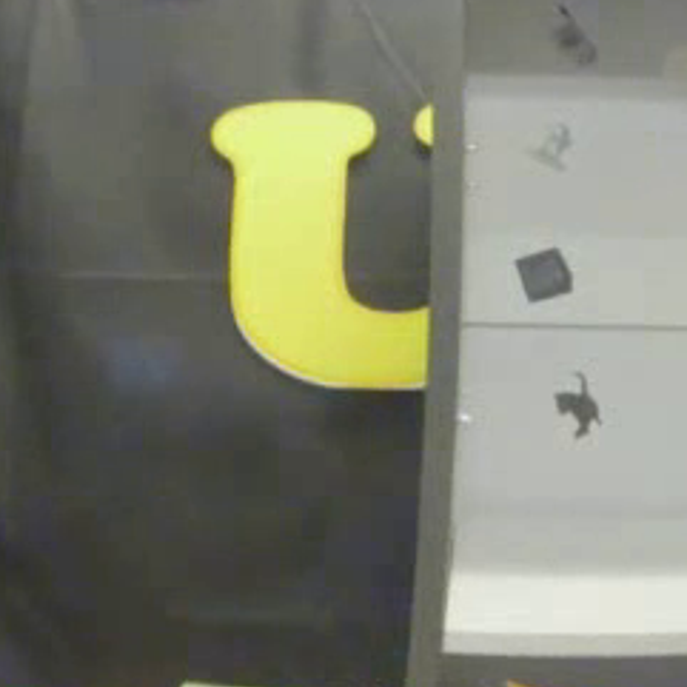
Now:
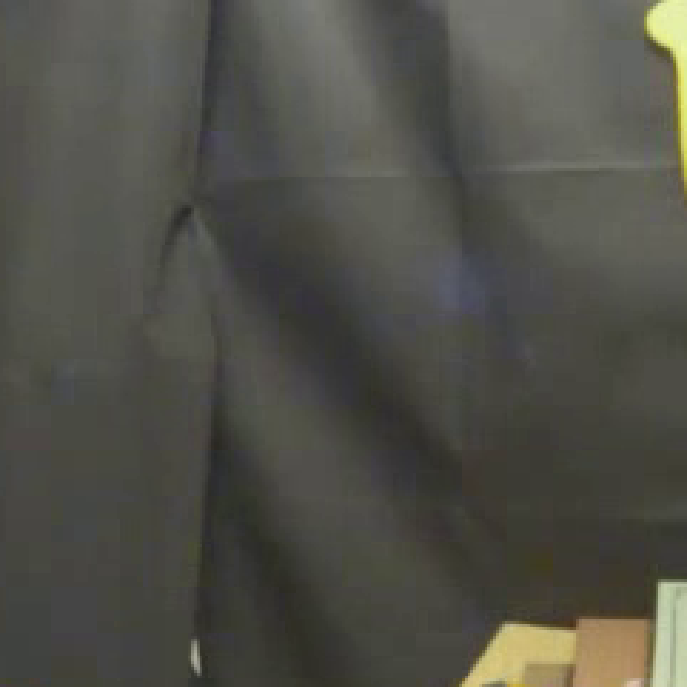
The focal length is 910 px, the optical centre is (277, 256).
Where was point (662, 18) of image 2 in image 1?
[228, 128]
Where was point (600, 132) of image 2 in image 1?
[150, 241]
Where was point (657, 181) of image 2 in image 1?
[202, 292]
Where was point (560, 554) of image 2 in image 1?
[110, 645]
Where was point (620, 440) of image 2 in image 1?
[159, 542]
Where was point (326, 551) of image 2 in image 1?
out of view
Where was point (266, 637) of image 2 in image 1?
out of view
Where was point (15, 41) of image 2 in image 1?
out of view
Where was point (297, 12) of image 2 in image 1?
out of view
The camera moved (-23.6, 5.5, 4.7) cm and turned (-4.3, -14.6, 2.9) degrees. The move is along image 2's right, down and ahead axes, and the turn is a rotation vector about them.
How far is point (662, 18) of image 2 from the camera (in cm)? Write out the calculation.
In image 1: (228, 128)
Lens distortion: too large to triangulate
Depth ~ 90.1 cm
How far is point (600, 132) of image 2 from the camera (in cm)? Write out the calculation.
In image 1: (150, 241)
Lens distortion: too large to triangulate
Depth ~ 92.8 cm
